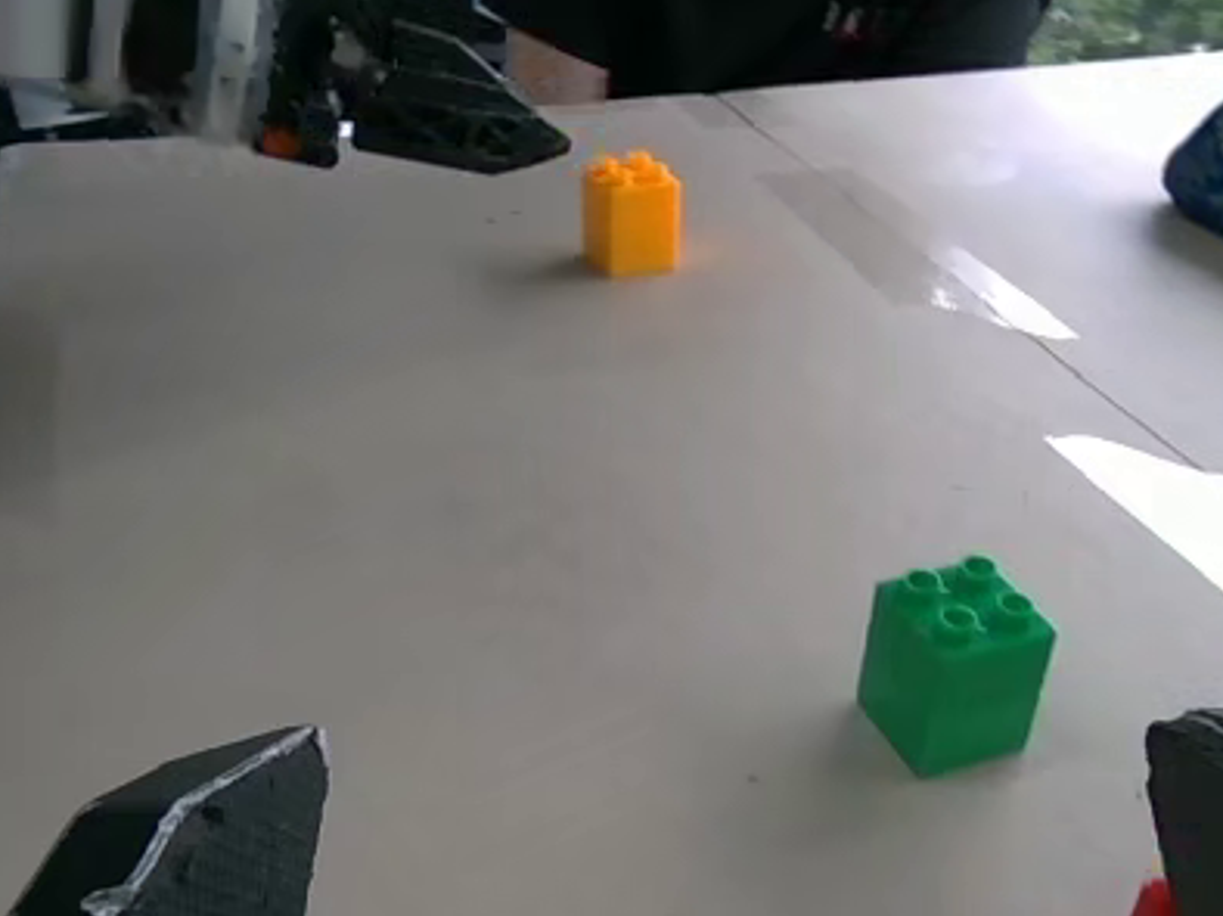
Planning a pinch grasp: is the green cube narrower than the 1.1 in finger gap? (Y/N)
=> N
